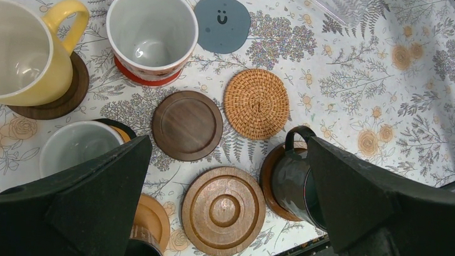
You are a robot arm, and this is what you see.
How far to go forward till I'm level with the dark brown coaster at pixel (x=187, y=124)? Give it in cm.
12.3 cm ahead.

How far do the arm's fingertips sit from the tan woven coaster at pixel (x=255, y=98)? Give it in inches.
9.0 in away.

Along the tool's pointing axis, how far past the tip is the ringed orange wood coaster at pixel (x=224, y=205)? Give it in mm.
Around 44 mm to go.

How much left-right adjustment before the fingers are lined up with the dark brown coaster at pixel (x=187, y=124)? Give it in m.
0.055 m left, more or less.

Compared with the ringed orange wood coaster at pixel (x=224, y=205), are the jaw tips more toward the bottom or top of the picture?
The jaw tips are nearer the top of the picture than the ringed orange wood coaster at pixel (x=224, y=205).

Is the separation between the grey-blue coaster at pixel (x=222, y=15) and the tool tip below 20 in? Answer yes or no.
yes

